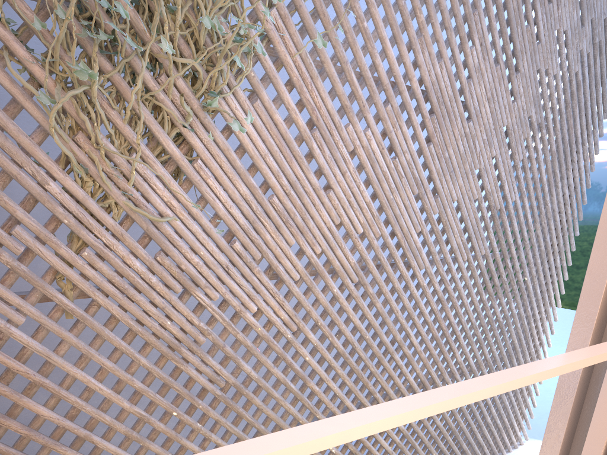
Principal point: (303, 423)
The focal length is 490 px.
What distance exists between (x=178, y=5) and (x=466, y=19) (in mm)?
1576

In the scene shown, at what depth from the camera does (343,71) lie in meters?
1.89

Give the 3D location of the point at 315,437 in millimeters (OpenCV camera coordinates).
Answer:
(6, 7, 241)

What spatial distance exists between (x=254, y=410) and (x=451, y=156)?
2172mm

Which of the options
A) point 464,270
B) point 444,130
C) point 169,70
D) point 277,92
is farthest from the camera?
point 464,270

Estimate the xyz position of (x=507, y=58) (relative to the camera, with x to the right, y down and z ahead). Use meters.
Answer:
(1.06, -1.90, 2.54)

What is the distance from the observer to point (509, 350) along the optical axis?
145 inches

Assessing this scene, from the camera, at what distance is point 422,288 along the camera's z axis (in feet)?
8.82

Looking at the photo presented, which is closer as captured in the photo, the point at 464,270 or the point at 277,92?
the point at 277,92

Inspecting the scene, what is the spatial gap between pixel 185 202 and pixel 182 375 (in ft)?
6.06

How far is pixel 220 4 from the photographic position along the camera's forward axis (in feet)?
4.68

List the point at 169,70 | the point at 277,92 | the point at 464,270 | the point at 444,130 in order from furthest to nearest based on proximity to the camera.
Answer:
1. the point at 464,270
2. the point at 444,130
3. the point at 277,92
4. the point at 169,70

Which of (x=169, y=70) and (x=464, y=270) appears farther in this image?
(x=464, y=270)

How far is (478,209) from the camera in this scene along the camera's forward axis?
2.89 m

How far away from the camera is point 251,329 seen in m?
2.05

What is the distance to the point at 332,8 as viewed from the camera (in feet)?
10.1

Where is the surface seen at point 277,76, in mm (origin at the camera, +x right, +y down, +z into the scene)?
(-91, -1204, 1689)

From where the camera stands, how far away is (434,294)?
9.41ft

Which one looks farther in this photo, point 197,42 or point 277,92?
point 277,92

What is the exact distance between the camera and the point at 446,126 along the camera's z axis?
238 cm

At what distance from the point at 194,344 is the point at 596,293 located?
60.7 inches

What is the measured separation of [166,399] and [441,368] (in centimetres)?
184

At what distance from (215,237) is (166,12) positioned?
0.62 m
